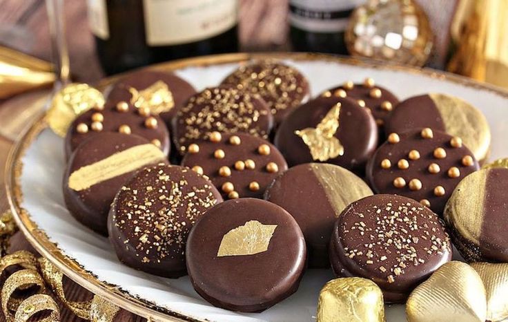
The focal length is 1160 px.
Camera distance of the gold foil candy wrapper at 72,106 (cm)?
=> Roughly 59.0 cm
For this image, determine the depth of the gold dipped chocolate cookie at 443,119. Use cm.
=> Roughly 56.3 cm
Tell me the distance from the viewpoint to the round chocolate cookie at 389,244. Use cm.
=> Roughly 47.5 cm
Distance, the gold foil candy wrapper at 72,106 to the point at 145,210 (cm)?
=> Roughly 11.0 cm
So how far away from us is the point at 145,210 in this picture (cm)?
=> Roughly 50.2 cm
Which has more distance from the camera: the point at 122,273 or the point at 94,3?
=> The point at 94,3
